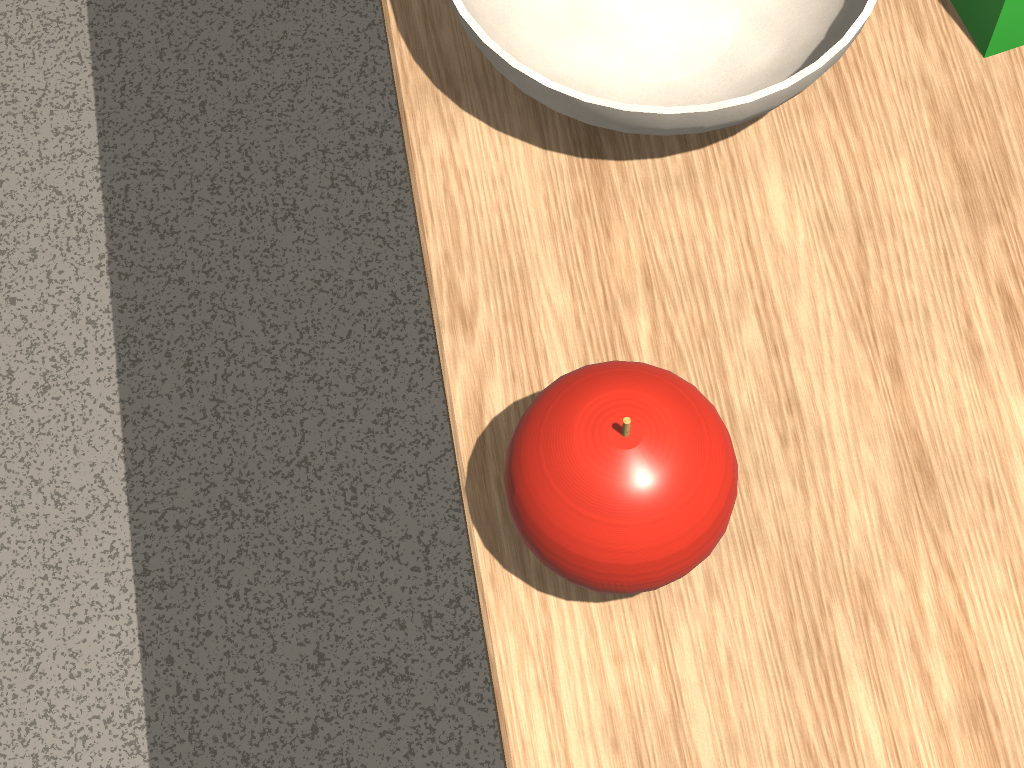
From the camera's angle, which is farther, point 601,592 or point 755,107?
point 755,107

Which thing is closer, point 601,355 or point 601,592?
point 601,592

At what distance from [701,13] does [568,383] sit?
21.0 centimetres

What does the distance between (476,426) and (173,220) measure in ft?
3.808

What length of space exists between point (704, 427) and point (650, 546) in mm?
44

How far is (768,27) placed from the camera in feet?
2.520

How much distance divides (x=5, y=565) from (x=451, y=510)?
389mm

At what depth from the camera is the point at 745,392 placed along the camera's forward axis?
2.316ft

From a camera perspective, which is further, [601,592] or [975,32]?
[975,32]

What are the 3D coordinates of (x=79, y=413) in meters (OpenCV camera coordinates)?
(-0.388, 0.026, 1.722)

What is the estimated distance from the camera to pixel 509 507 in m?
0.644

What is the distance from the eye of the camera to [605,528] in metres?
0.616

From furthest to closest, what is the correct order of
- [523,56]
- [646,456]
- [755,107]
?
1. [523,56]
2. [755,107]
3. [646,456]

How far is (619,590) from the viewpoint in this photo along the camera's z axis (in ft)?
2.094

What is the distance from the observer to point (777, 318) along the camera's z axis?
71.9 centimetres

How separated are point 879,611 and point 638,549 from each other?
0.104 metres

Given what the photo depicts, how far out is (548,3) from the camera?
77.5 cm

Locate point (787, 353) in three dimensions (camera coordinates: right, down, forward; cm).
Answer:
(10.2, -1.1, 71.3)

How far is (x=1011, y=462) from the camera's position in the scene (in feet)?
2.274

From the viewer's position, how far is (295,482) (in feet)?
5.550

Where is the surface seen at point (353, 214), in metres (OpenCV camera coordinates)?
(-0.150, -0.160, 1.809)

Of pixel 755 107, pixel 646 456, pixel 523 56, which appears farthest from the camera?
pixel 523 56

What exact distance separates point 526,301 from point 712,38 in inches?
5.47
